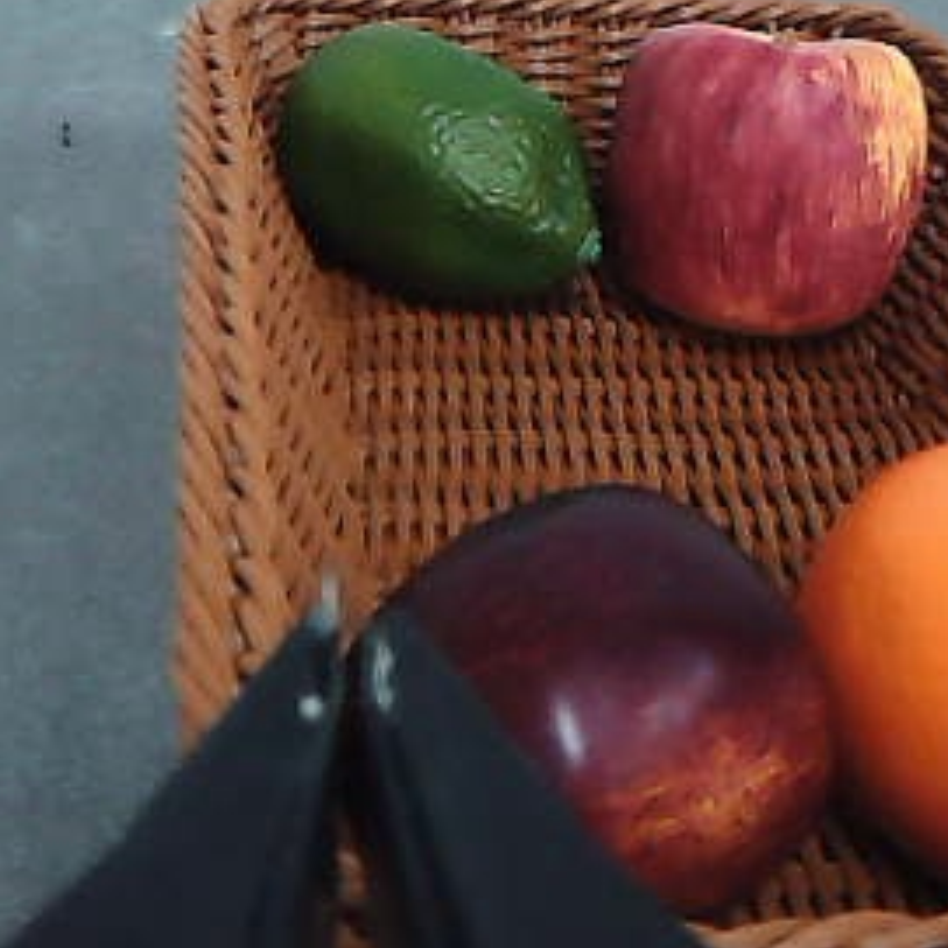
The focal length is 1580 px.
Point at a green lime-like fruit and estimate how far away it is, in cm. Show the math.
Position in the image: (432, 166)
Endpoints: (283, 96), (599, 254)
Apparent size = sqrt((599 - 283)^2 + (254 - 96)^2) = 353 px
Real size ≈ 8.4 cm
Distance from the camera = focal length * real size / apparent size = 1580 * 8.4 / 353 = 37.6 cm
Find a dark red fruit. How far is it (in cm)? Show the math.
Position in the image: (638, 687)
Endpoints: (509, 511), (800, 838)
Apparent size = sqrt((800 - 509)^2 + (838 - 511)^2) = 438 px
Real size ≈ 5.7 cm
Distance from the camera = focal length * real size / apparent size = 1580 * 5.7 / 438 = 20.6 cm
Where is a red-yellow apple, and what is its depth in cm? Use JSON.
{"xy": [767, 173], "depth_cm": 33.8}
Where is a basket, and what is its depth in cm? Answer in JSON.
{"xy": [257, 320], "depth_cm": 27.5}
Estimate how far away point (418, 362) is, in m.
0.361
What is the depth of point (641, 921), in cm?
8.2
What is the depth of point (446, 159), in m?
0.353
